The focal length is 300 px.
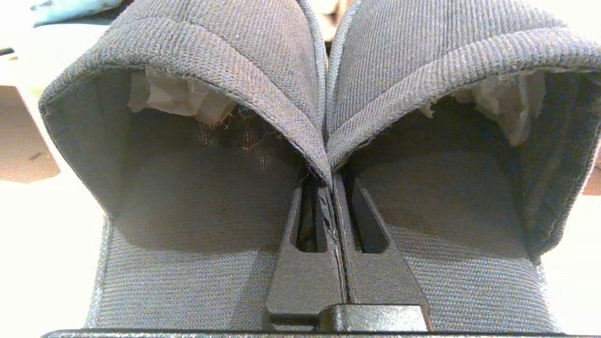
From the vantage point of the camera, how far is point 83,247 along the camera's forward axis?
2.862 ft

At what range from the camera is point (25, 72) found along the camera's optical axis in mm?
760

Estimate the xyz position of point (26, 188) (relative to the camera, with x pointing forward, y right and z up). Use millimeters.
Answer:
(961, -878, -53)

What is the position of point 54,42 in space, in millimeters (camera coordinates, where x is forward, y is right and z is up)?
(718, -590, 308)

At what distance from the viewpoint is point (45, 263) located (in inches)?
32.74

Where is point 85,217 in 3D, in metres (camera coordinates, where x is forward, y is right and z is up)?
(0.954, -0.684, -0.146)

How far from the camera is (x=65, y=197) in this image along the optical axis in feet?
3.238

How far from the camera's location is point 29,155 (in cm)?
105.4

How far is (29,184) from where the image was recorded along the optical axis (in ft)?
3.168

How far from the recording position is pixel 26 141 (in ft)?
3.594

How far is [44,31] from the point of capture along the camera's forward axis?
2.434 feet

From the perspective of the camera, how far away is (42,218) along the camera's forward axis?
0.946 metres
